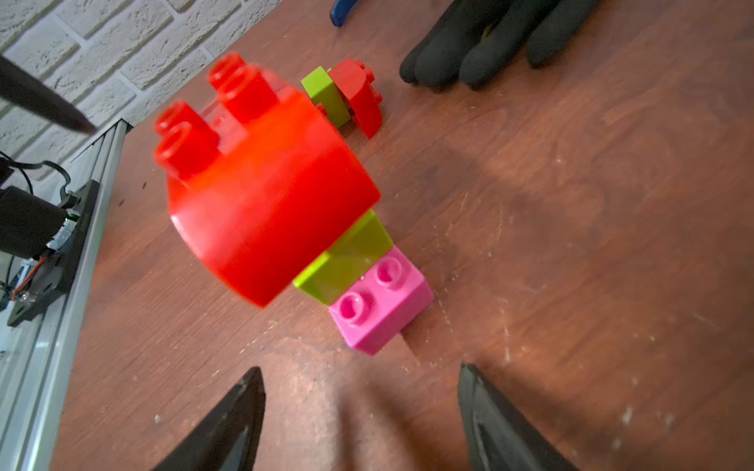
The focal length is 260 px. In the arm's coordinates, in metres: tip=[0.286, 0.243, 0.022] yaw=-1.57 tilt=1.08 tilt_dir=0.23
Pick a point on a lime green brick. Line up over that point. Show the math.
Lime green brick: at (347, 260)
Where the gripper would land: (379, 385)
Offset right in the image ≈ 0.008 m (measured parallel to the ground, though from here the point appears left of the landing spot)
Offset up in the image ≈ 0.028 m
Image right, in the arm's axes = (cos(yaw), sin(yaw)) = (cos(-1.57), sin(-1.57)) = (0.001, -1.000)
Image up, in the arm's axes = (-sin(yaw), cos(yaw)) = (1.000, 0.001)
Move = offset right × image right + offset up × image up = 0.008 × (0.001, -1.000) + 0.028 × (1.000, 0.001) = (0.028, -0.008) m
New position = tip + move = (0.286, 0.243) + (0.028, -0.008) = (0.314, 0.235) m
Length of the move = √(0.028² + (-0.008)²) = 0.029 m
Lined up before the move (within 0.02 m)? 0.029 ≥ 0.02, so no
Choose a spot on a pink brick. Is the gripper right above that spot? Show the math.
Pink brick: at (383, 302)
Where the gripper would land: (379, 385)
Offset right in the image ≈ 0.015 m
Offset up in the image ≈ 0.018 m
Image right, in the arm's axes = (cos(yaw), sin(yaw)) = (cos(-1.57), sin(-1.57)) = (0.001, -1.000)
Image up, in the arm's axes = (-sin(yaw), cos(yaw)) = (1.000, 0.001)
Move = offset right × image right + offset up × image up = 0.015 × (0.001, -1.000) + 0.018 × (1.000, 0.001) = (0.018, -0.015) m
New position = tip + move = (0.286, 0.243) + (0.018, -0.015) = (0.304, 0.228) m
Length of the move = √(0.018² + (-0.015)²) = 0.023 m
Lined up (within 0.02 m)? 0.023 ≥ 0.02, so no
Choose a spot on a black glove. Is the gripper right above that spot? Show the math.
Black glove: at (480, 49)
Where the gripper would land: (379, 385)
Offset right in the image ≈ 0.072 m
Offset up in the image ≈ 0.153 m
Image right, in the arm's axes = (cos(yaw), sin(yaw)) = (cos(-1.57), sin(-1.57)) = (0.001, -1.000)
Image up, in the arm's axes = (-sin(yaw), cos(yaw)) = (1.000, 0.001)
Move = offset right × image right + offset up × image up = 0.072 × (0.001, -1.000) + 0.153 × (1.000, 0.001) = (0.153, -0.072) m
New position = tip + move = (0.286, 0.243) + (0.153, -0.072) = (0.439, 0.171) m
Length of the move = √(0.153² + (-0.072)²) = 0.169 m
Lined up (within 0.02 m)? 0.169 ≥ 0.02, so no
